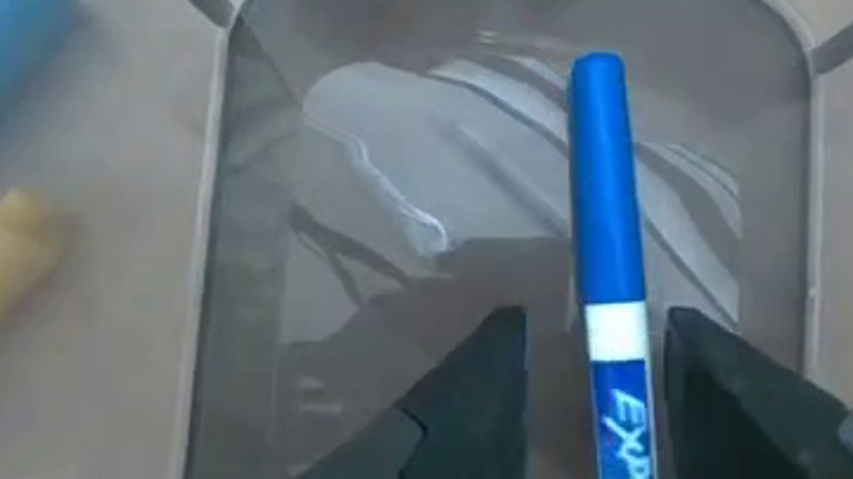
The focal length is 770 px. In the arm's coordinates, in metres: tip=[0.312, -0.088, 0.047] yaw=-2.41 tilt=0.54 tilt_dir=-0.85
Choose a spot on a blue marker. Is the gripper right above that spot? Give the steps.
Blue marker: at (605, 297)
Where the gripper would land: (601, 360)
Offset right in the picture ~ 0.000 m
Offset up in the picture ~ 0.008 m
Picture right, in the arm's axes = (cos(yaw), sin(yaw)) = (cos(-2.41), sin(-2.41)) = (-0.744, -0.668)
Picture up, in the arm's axes = (-sin(yaw), cos(yaw)) = (0.668, -0.744)
Move = offset right * picture right + offset up * picture up = 0.000 * (-0.744, -0.668) + 0.008 * (0.668, -0.744) = (0.005, -0.006) m
Goal = tip + move = (0.312, -0.088) + (0.005, -0.006) = (0.317, -0.094) m
Length of the move = sqrt(0.005**2 + (-0.006)**2) = 0.008 m
Lined up (within 0.02 m)? 0.008 < 0.02, so yes
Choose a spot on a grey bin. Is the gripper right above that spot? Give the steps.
Grey bin: at (226, 276)
Where the gripper would land: (601, 360)
Offset right in the picture ~ -0.070 m
Offset up in the picture ~ 0.017 m
Picture right, in the arm's axes = (cos(yaw), sin(yaw)) = (cos(-2.41), sin(-2.41)) = (-0.744, -0.668)
Picture up, in the arm's axes = (-sin(yaw), cos(yaw)) = (0.668, -0.744)
Move = offset right * picture right + offset up * picture up = -0.070 * (-0.744, -0.668) + 0.017 * (0.668, -0.744) = (0.063, 0.034) m
Goal = tip + move = (0.312, -0.088) + (0.063, 0.034) = (0.375, -0.054) m
Length of the move = sqrt(0.063**2 + 0.034**2) = 0.072 m
Lined up (within 0.02 m)? 0.072 >= 0.02, so no
